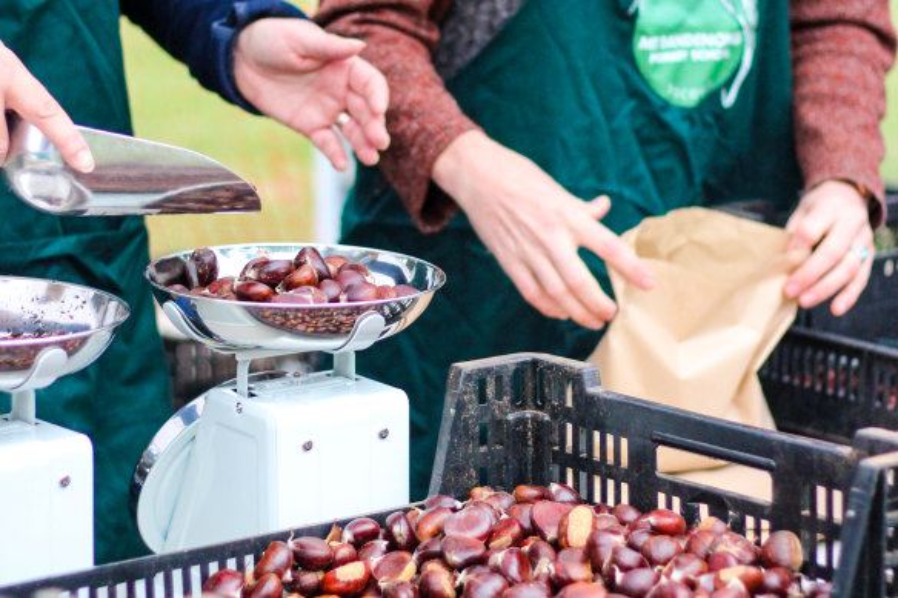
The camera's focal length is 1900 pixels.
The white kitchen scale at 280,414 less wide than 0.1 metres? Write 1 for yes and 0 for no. 0
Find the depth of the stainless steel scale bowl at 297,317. 1.34 metres
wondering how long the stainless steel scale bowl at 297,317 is 0.20 metres
